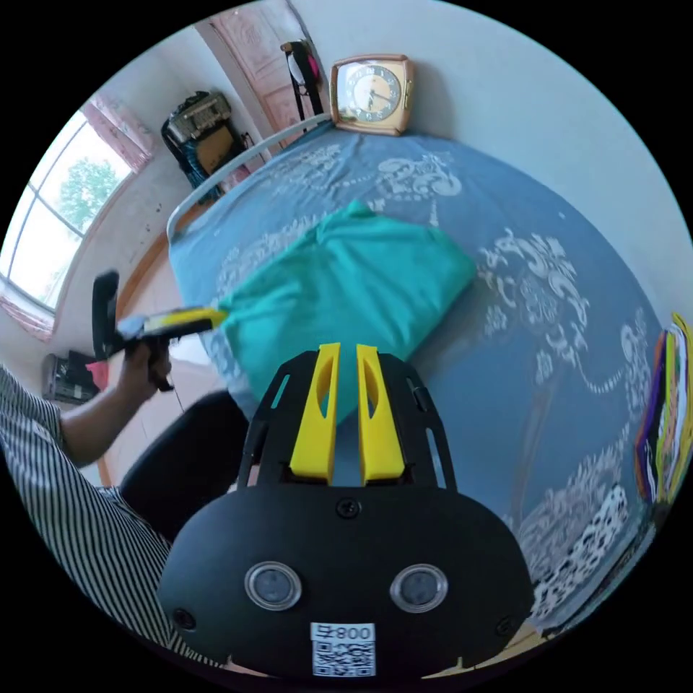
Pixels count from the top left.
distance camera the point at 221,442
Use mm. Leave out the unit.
370
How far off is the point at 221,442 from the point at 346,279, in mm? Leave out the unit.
452
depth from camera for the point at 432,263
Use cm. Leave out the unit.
37.4
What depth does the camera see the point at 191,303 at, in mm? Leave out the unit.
552
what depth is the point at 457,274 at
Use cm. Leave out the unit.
36.3
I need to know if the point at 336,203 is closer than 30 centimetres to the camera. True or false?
False.
